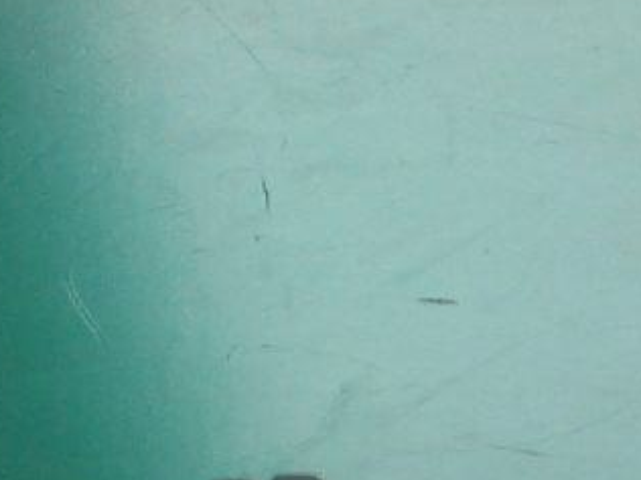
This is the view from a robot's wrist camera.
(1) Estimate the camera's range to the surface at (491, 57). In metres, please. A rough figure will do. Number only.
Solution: 0.27
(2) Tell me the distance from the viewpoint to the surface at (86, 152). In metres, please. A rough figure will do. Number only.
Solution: 0.26
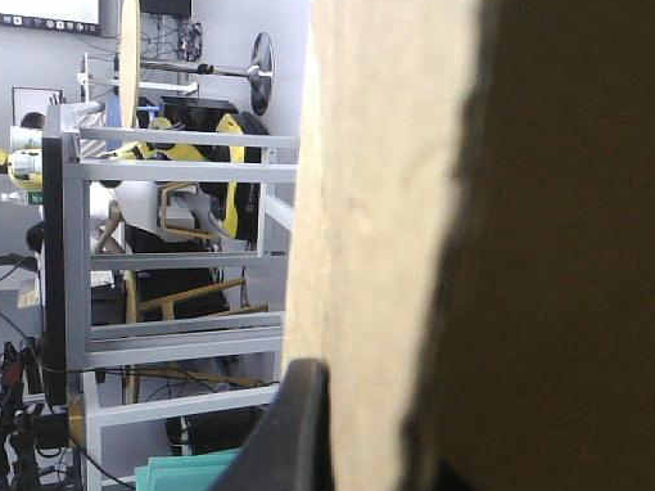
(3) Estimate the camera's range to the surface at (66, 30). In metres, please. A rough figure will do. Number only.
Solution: 4.68
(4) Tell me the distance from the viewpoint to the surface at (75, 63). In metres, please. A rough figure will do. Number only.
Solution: 4.75
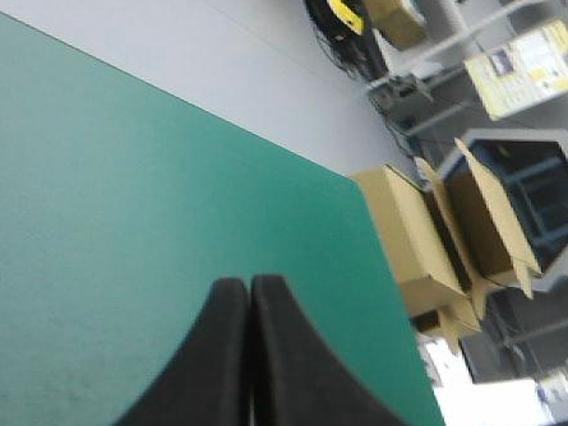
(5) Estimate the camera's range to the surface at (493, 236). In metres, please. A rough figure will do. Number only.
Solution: 1.59
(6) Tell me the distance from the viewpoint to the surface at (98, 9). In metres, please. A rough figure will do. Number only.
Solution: 2.01
